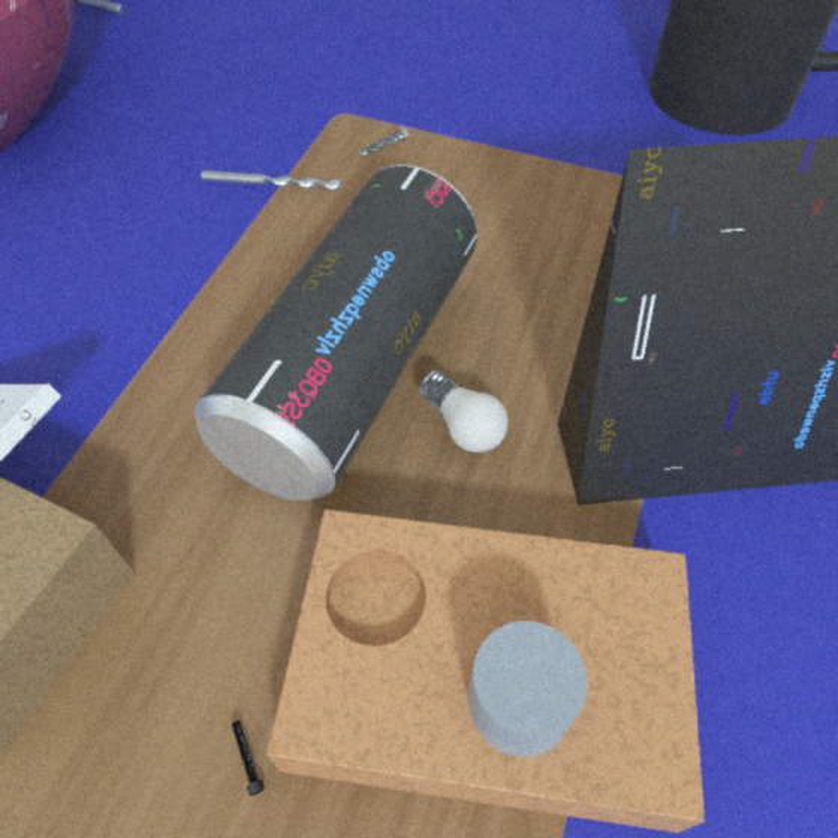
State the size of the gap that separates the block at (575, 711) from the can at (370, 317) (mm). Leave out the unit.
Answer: 9
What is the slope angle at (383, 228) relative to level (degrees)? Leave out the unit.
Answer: 6
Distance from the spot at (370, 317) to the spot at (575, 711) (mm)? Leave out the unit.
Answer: 139
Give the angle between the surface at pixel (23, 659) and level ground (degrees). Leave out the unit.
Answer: 90
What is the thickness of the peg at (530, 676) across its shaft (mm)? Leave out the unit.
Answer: 28
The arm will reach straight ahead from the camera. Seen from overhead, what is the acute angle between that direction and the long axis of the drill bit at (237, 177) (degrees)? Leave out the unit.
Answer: 83
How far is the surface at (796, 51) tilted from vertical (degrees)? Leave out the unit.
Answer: 0
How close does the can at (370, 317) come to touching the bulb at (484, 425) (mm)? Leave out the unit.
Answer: 8
